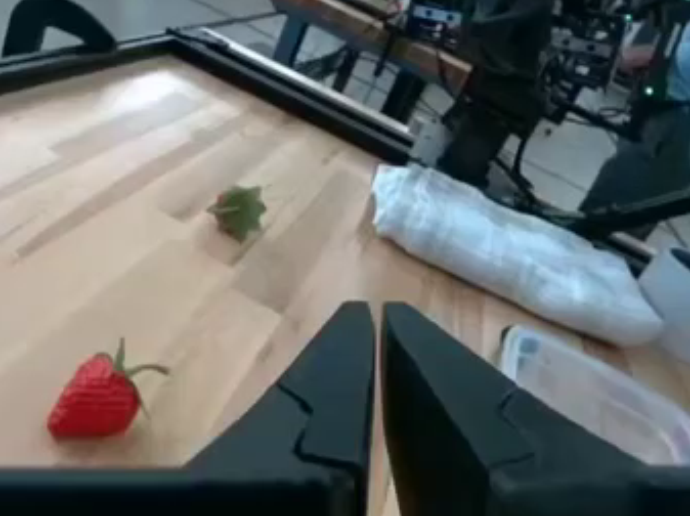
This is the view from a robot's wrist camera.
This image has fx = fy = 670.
How far left/right, up/down and in/out from the fingertips is the strawberry @ [97, 408]?
[A] 10.5 cm to the right; 10.9 cm down; 13.2 cm forward [B] 10.5 cm to the left; 10.9 cm down; 13.2 cm forward [C] 10.5 cm to the left; 10.9 cm up; 13.2 cm forward [D] 10.5 cm to the right; 10.9 cm up; 13.2 cm forward
[B]

